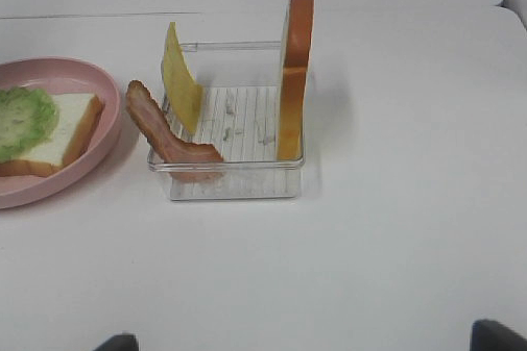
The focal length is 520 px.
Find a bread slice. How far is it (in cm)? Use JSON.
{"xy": [80, 108], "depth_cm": 52.4}
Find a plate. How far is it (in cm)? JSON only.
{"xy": [60, 75], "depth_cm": 57.7}
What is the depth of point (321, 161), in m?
0.504
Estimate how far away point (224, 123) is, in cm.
54.2
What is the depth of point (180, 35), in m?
0.649
